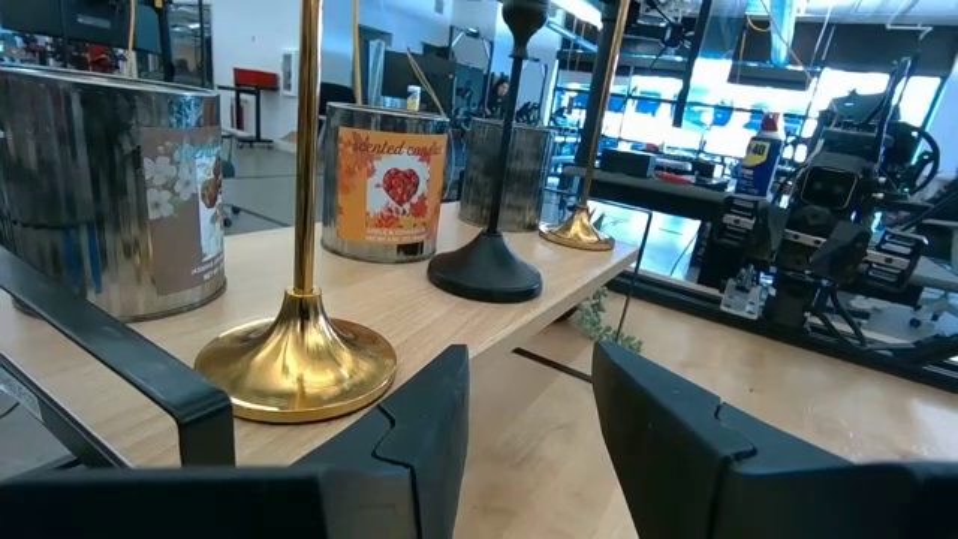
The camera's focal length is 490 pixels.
what's the side-to-side gap from the fingers to the gold holder at 301,366
(Unit: millimeters) Roughly is fine. Spell it out.
=> Sixty-six millimetres left
Is the black holder at 481,271 located on the left relative to the gripper in this image?
=> Yes
Robot, how far forward along the tool axis is the gold holder at 301,366 from your fingertips? (Unit: millimeters) Roughly is fine. Spell it out.
=> Thirty-three millimetres
How far above or below the gripper's pointing line is the gold holder at 301,366 in the wrist camera image? (Unit: millimeters) Roughly is fine. Spell it out.
=> Twenty-one millimetres down
